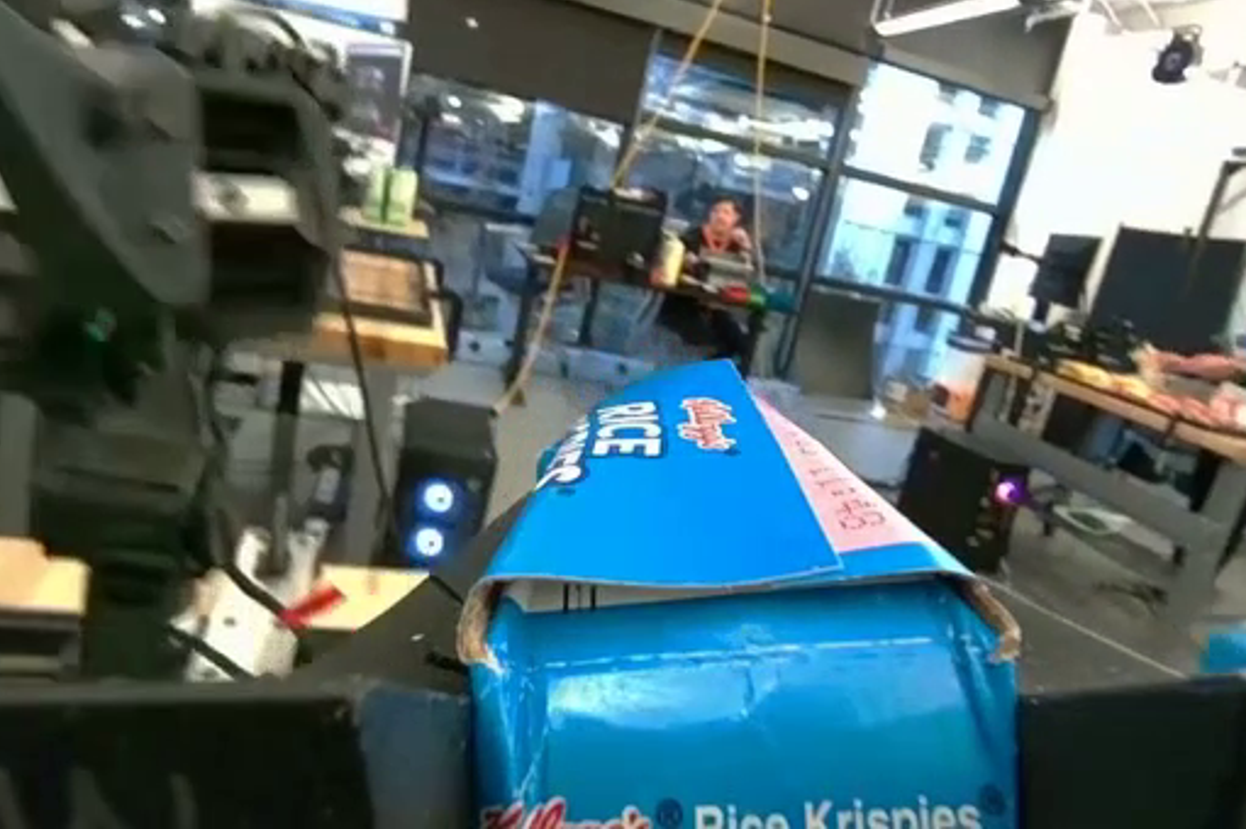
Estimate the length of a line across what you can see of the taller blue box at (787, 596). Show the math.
Physical size ~ 4.6 cm
Opposite edges: (471, 596), (988, 596)
Size in the image = 988 - 471 = 517 px
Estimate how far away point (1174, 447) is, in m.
2.913
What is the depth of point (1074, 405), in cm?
343.6
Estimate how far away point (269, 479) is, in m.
2.254
